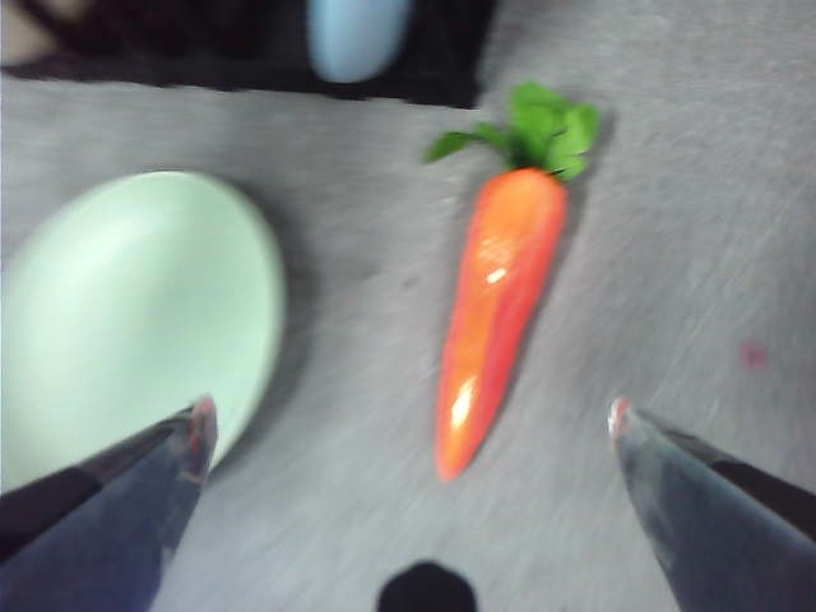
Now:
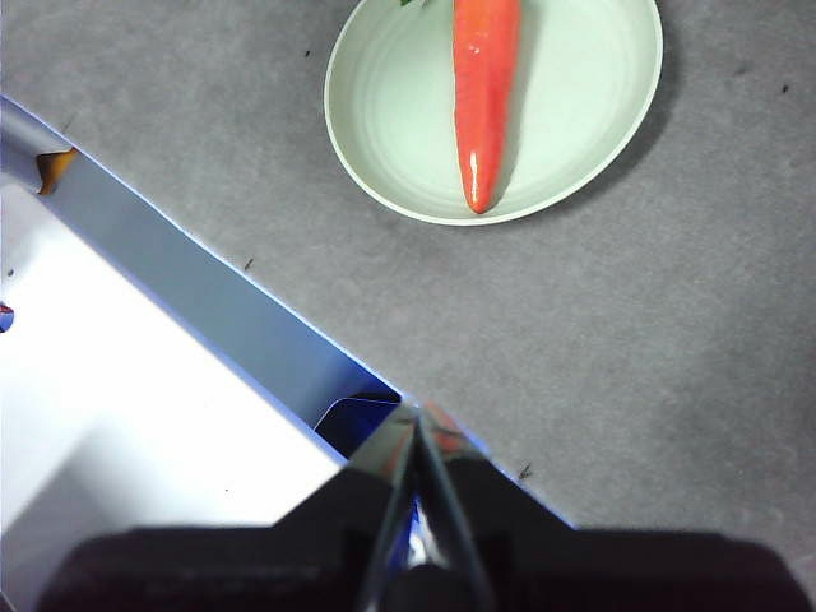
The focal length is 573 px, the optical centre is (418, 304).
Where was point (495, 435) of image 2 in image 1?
out of view
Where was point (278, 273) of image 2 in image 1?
out of view
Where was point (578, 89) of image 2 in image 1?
[224, 330]
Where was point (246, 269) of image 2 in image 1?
out of view
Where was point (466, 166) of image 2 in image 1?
hidden
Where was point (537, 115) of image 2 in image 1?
[193, 366]
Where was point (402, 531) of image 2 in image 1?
on the gripper
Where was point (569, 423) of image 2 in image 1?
out of view
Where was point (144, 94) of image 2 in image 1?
out of view
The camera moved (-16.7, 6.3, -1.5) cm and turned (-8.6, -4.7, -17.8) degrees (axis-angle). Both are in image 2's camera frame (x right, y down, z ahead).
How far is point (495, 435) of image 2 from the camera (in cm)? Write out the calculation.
Same point in image 1: out of view, so can't triangulate
Depth by eye: about 30.8 cm
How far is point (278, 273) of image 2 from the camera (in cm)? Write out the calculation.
Same point in image 1: out of view, so can't triangulate
Depth by eye: about 37.1 cm
